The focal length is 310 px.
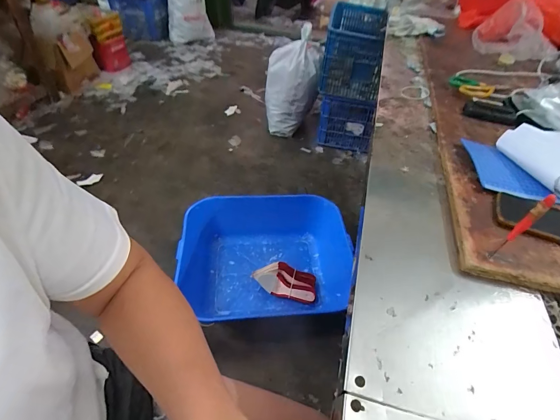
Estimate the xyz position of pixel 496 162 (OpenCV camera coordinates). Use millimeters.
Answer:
(386, -84, 540)

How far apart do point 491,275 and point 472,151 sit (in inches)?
10.63

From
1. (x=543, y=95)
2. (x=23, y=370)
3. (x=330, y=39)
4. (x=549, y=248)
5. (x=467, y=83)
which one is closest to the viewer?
(x=23, y=370)

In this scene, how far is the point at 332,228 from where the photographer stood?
1.247m

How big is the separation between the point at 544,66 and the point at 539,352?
0.968 meters

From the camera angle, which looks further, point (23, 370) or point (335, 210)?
point (335, 210)

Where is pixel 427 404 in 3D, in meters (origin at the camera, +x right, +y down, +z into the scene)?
(0.145, 0.191, 0.301)

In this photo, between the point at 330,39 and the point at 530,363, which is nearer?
the point at 530,363

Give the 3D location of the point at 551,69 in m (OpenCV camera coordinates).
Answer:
(0.827, -0.428, 0.918)

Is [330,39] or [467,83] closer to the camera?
[467,83]

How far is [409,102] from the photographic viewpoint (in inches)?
29.73

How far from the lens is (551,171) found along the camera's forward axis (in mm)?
554

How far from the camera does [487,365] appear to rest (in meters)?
0.328

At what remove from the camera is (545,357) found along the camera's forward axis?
1.113 feet

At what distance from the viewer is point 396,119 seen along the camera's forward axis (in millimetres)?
689

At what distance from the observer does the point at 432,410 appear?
298mm

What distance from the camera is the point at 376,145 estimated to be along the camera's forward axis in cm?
62.5

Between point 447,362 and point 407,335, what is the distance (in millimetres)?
47

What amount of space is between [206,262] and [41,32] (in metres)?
1.663

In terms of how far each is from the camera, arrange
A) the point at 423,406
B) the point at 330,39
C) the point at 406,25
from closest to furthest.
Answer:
1. the point at 423,406
2. the point at 406,25
3. the point at 330,39

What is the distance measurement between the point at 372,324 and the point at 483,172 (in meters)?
0.341

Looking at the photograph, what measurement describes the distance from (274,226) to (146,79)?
1.555 metres

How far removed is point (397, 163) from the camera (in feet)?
1.912
